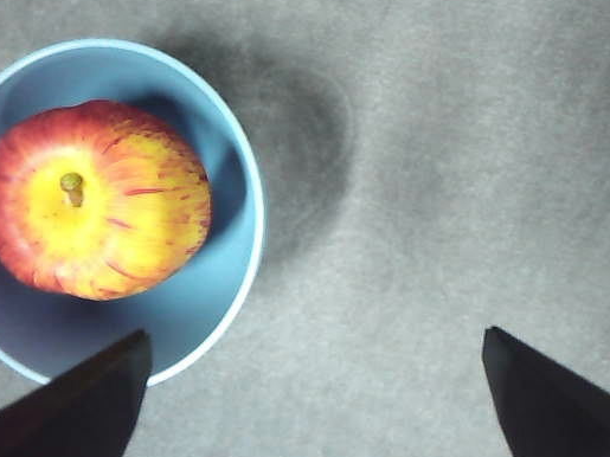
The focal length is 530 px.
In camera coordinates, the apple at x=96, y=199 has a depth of 177 mm.
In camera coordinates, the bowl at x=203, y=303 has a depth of 209 mm.
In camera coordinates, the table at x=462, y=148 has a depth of 217 mm.
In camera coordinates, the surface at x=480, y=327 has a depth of 218 mm.
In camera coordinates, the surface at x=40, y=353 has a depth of 194 mm.
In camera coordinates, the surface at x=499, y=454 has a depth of 219 mm.
